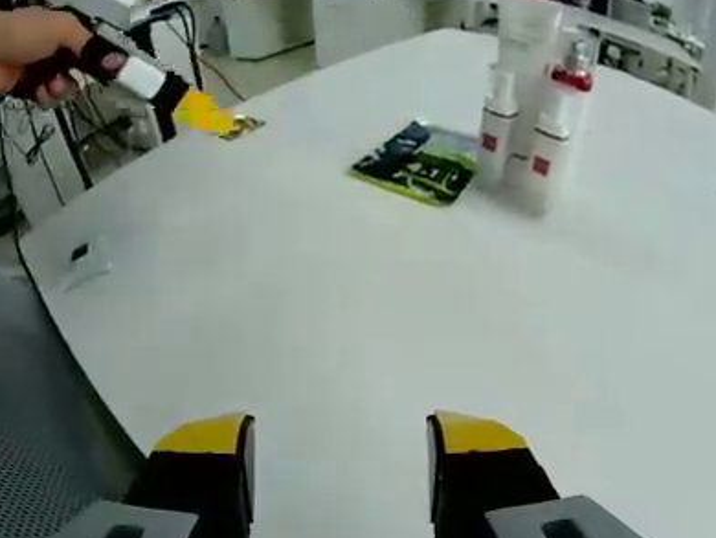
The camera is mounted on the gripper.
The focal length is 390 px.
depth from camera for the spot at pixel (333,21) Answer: ~254.2 centimeters
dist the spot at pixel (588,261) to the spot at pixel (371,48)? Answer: ~279.8 centimeters
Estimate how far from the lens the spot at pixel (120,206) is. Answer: ~37.0 centimeters
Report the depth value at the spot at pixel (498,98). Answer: ~30.3 centimeters
